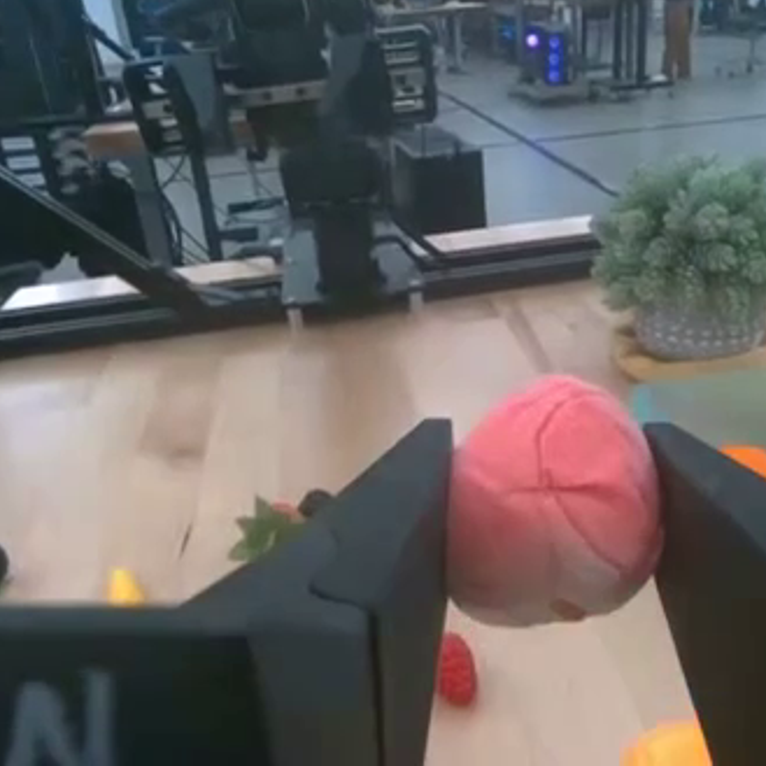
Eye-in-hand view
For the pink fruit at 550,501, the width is 26 mm.
